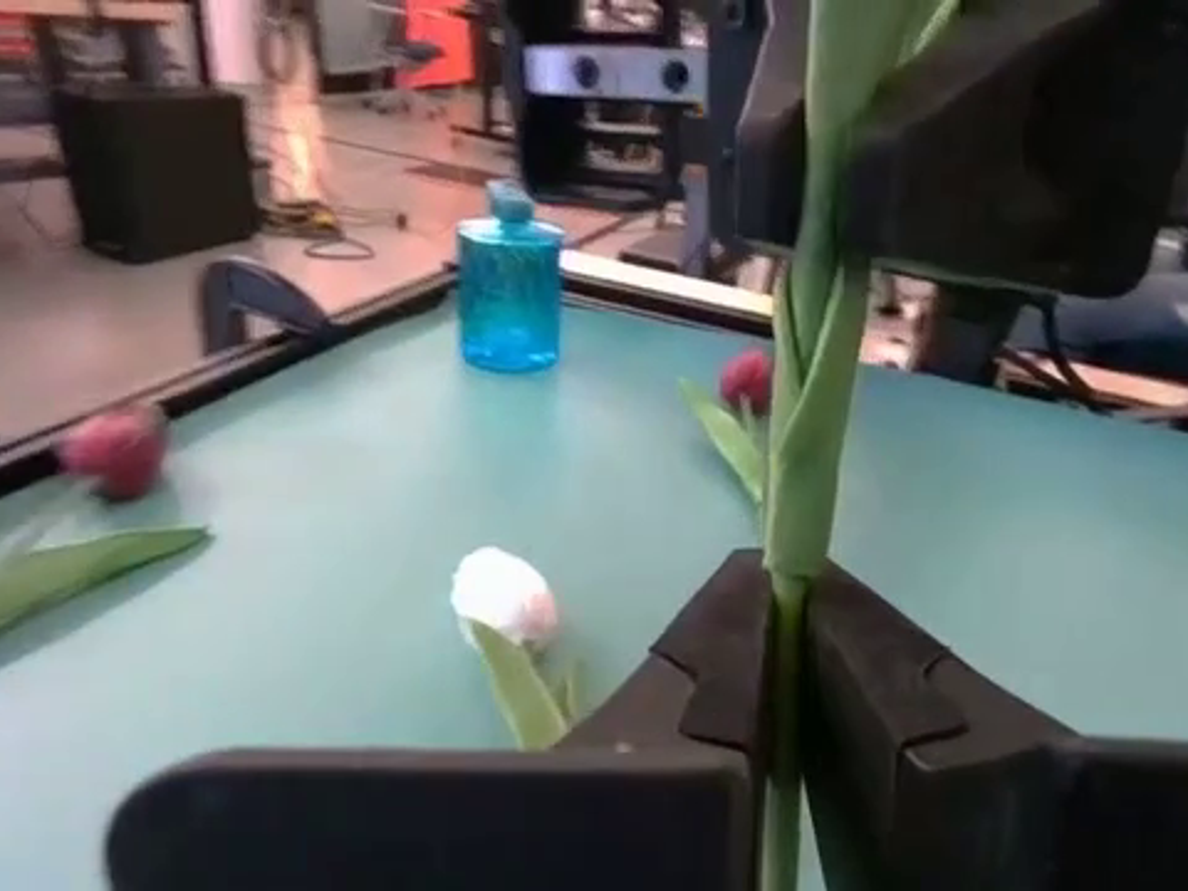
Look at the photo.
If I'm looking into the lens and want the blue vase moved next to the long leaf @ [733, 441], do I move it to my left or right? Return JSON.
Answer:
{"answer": "left"}
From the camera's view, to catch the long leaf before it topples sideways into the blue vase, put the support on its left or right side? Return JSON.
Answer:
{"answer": "left"}
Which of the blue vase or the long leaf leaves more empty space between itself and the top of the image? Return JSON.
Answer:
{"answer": "the long leaf"}
